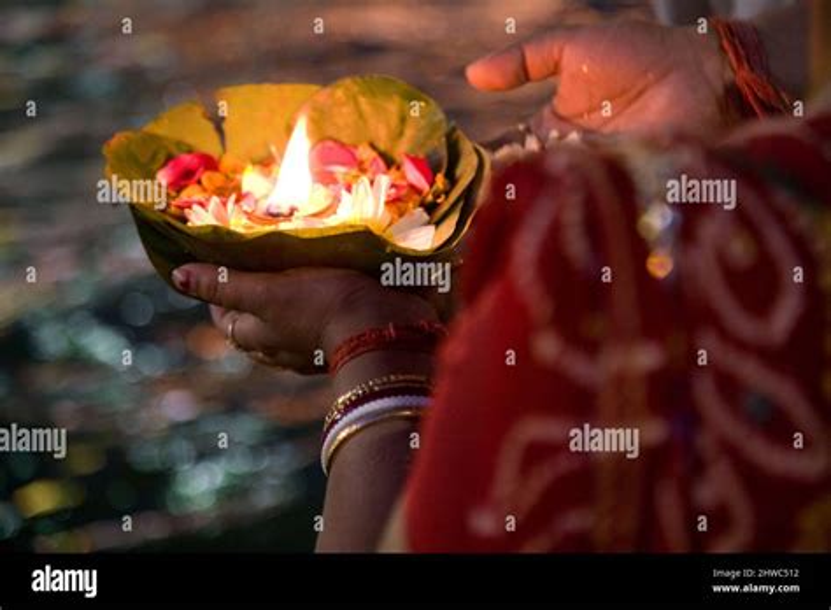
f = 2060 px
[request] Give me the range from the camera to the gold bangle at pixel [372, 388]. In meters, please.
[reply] 1.006 m.
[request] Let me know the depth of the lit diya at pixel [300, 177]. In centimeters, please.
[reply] 120.8 cm.
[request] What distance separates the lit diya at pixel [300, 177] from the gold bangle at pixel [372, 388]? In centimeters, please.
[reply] 23.8 cm.
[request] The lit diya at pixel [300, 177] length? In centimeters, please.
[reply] 22.5 cm.
